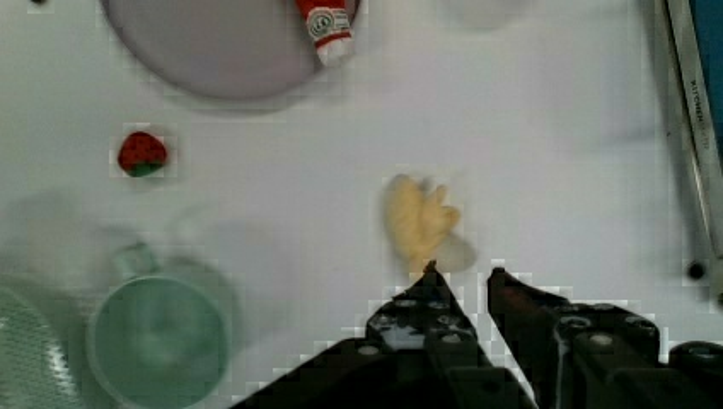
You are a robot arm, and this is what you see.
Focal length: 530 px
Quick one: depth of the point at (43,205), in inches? Around 20.6 inches
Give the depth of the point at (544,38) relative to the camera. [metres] Around 0.506 metres
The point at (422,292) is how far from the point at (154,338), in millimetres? Around 405 millimetres
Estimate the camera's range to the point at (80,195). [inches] Around 20.5 inches
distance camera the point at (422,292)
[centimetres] Around 14.5 centimetres
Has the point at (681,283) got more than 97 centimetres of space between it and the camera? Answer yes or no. No
